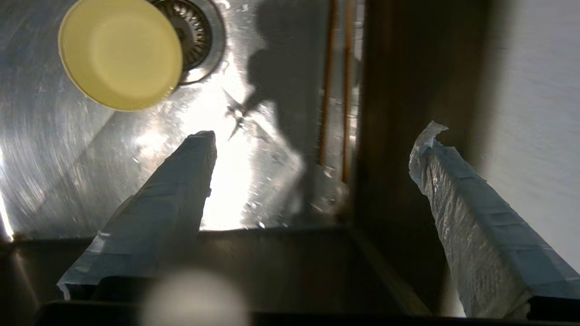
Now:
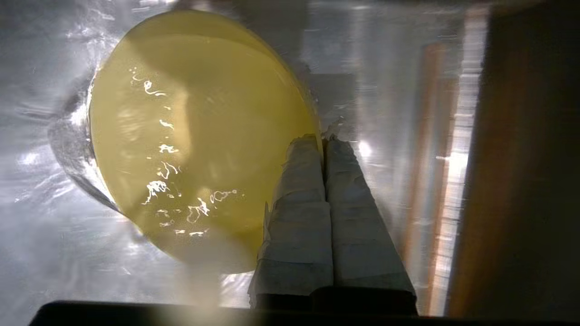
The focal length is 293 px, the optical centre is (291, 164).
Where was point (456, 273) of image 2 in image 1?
[363, 134]
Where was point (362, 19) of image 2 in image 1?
out of view
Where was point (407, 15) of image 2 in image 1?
out of view
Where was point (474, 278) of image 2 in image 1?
[373, 134]
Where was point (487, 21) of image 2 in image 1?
out of view
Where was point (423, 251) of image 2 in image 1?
[343, 121]
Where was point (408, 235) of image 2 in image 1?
[332, 108]
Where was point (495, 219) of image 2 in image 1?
[381, 86]
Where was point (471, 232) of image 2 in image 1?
[371, 102]
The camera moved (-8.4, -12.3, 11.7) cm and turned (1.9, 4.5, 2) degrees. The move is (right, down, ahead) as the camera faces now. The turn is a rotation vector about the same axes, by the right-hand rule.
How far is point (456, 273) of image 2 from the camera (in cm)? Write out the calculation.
In image 1: (363, 134)
Lens distortion: small
With the camera's turn undone = (363, 134) rotated by (-1.9, -4.5, -2) degrees = (338, 142)
Disparity in y = 142 − 273 = -131 px
Pixels from centre = 142 − 164 = -22 px
Depth = (focal length × move down − pixels from centre × move ahead) / disparity = (293 × (-12.3) − (-22) × 11.7) / (-131) = (-3603.9 − (-257.4)) / (-131) = -3346.5 / (-131) = 25.5 cm
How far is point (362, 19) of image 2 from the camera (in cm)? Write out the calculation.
In image 1: out of view, so can't triangulate
Depth ≈ 21.5 cm
